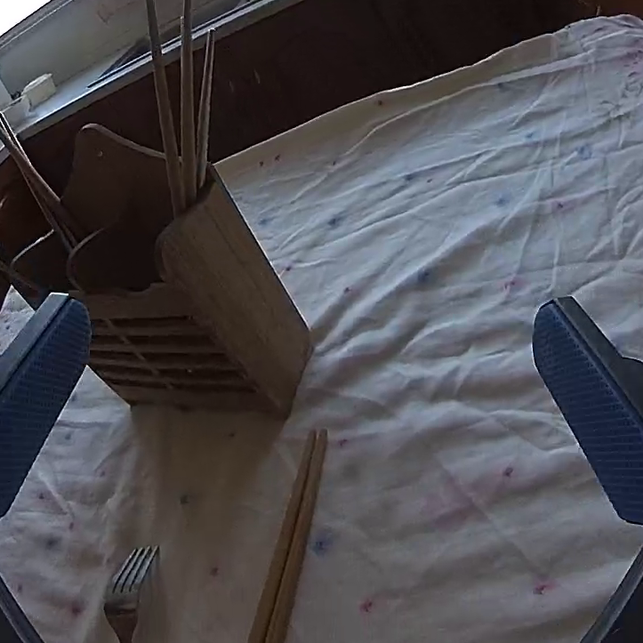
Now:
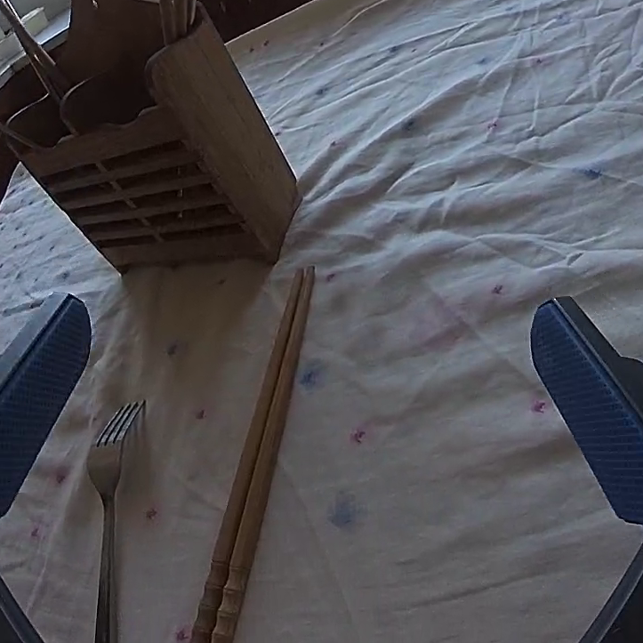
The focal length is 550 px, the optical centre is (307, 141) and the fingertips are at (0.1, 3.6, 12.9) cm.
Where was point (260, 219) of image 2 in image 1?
[272, 381]
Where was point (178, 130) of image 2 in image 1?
[188, 306]
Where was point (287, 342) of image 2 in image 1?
[300, 508]
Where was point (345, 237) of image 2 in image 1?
[358, 400]
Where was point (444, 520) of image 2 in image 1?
out of view
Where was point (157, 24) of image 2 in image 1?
[165, 184]
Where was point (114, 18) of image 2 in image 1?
[120, 170]
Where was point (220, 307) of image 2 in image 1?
[231, 460]
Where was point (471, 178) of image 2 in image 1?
[487, 344]
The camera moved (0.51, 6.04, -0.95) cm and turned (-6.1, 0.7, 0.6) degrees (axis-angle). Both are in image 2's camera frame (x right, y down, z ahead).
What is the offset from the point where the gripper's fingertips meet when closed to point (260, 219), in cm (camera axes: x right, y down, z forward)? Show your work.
Same point in image 1: (272, 381)
Lens distortion: too large to triangulate
Estimated depth ≈ 31.6 cm
Right of the camera = (x - centre x) · depth / focal length = (260 - 307) · 31.6 / 550 = -2.7 cm
Down from the camera = (y - centre y) · depth / focal length = (219 - 141) · 31.6 / 550 = 4.5 cm
Offset = (right, down, depth) - fingertips = (-2.7, 4.5, 31.6) - (0.1, 3.6, 12.9) = (-2.8, 0.9, 18.7) cm
Between the fingers? no
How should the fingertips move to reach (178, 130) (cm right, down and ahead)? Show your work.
Same point in image 1: (188, 306)
Lens distortion: too large to triangulate
Estimated depth ≈ 27.3 cm
Right of the camera = (x - centre x) · depth / focal length = (178 - 307) · 27.3 / 550 = -6.4 cm
Down from the camera = (y - centre y) · depth / focal length = (130 - 141) · 27.3 / 550 = -0.5 cm
Offset = (right, down, depth) - fingertips = (-6.4, -0.5, 27.3) - (0.1, 3.6, 12.9) = (-6.5, -4.1, 14.4) cm
Between the fingers? no
